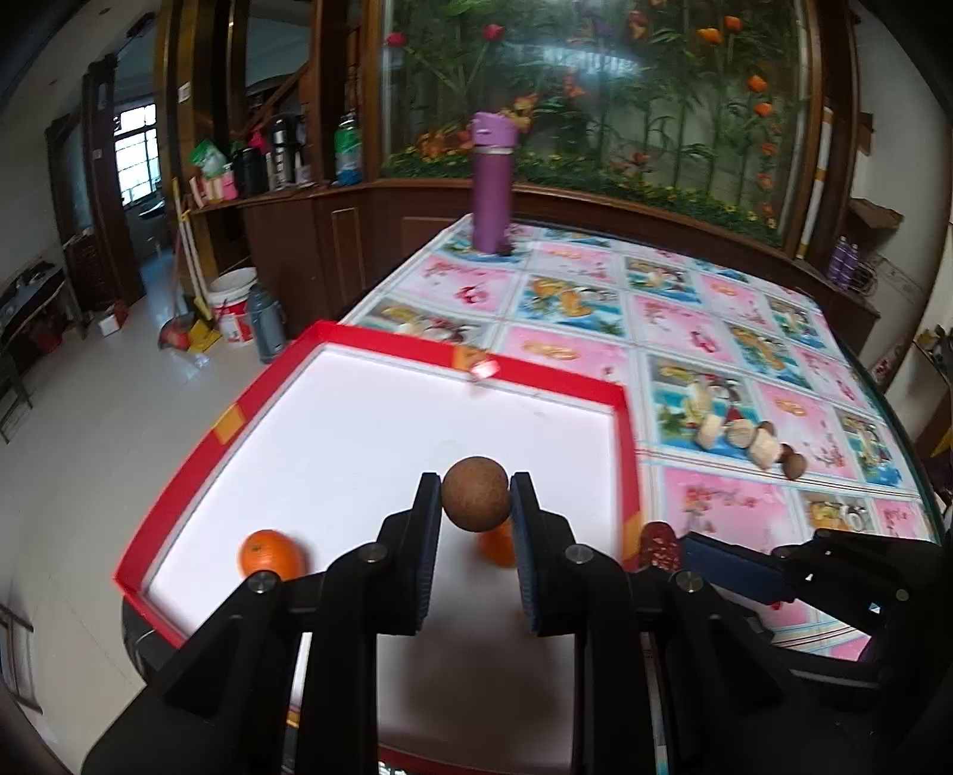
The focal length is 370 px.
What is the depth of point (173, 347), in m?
1.610
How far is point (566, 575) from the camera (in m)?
0.073
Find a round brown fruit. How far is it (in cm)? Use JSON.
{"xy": [475, 490], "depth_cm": 10.8}
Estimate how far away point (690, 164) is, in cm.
101.8
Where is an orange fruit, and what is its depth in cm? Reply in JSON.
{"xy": [266, 550], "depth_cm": 13.7}
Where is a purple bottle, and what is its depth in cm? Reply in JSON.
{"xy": [494, 133], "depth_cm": 41.7}
